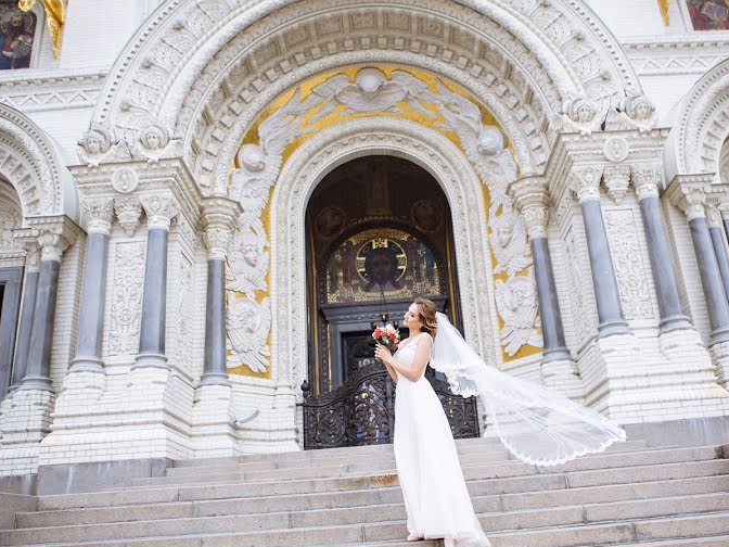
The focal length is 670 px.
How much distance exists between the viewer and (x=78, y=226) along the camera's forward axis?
983cm

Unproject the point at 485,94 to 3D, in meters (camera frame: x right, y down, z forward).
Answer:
(1.91, -2.82, 10.60)

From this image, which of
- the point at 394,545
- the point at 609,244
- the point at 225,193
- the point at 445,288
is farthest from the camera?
the point at 445,288

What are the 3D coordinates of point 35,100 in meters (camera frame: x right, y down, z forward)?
(-5.01, -2.64, 10.75)

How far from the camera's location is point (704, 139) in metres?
9.57

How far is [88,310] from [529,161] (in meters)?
6.46

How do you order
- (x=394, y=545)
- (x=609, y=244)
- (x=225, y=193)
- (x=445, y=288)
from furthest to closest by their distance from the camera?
(x=445, y=288)
(x=225, y=193)
(x=609, y=244)
(x=394, y=545)

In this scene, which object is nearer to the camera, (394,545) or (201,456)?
(394,545)

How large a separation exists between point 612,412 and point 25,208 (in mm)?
8506

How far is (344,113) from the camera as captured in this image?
1156 cm

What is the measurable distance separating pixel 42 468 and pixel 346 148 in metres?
6.59

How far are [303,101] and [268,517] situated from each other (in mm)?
7755

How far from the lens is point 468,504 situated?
12.8 feet

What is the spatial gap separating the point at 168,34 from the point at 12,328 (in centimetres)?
476

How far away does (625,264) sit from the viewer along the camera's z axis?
859cm

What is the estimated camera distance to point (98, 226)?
907 cm

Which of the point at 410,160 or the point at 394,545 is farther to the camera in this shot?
the point at 410,160

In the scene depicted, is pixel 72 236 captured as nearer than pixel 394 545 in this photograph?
No

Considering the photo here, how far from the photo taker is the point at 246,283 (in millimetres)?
10343

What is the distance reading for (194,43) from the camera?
9.96 metres

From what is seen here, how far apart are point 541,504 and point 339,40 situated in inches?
328

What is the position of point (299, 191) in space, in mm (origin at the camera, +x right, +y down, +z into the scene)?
(-1056, -1350, 11278)

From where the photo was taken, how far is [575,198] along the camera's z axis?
30.0ft
